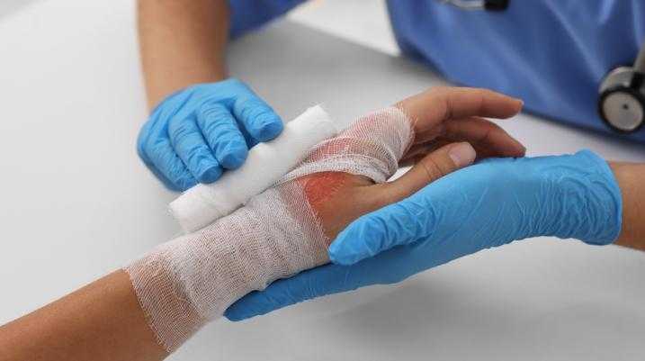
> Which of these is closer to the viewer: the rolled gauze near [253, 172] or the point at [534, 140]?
the rolled gauze near [253, 172]
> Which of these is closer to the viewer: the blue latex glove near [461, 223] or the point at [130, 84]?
the blue latex glove near [461, 223]
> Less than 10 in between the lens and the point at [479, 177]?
no
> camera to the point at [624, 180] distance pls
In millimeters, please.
approximately 604 mm
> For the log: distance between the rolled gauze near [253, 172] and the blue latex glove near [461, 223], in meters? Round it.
approximately 0.12 m
